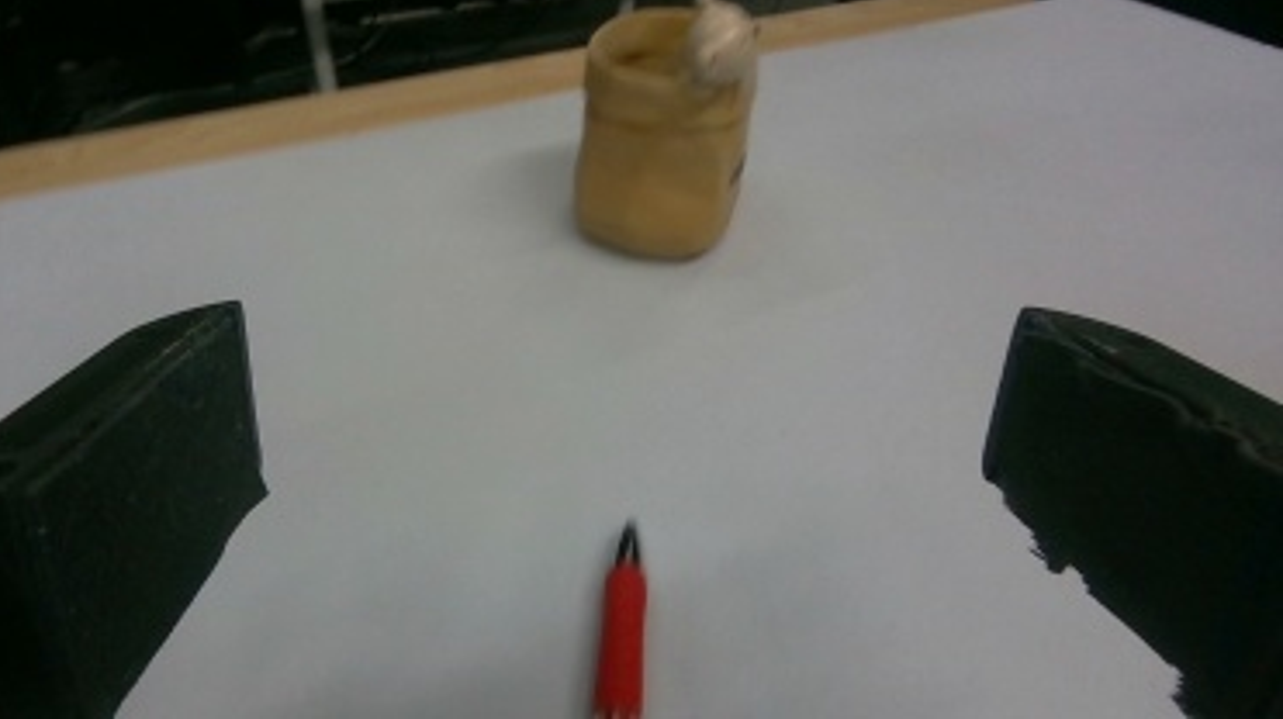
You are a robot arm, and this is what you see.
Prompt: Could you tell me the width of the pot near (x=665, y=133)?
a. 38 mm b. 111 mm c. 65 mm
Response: c

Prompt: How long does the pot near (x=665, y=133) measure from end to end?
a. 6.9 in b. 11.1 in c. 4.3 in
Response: c

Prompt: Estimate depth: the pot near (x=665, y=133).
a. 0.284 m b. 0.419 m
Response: a

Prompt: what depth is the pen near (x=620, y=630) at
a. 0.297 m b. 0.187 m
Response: b

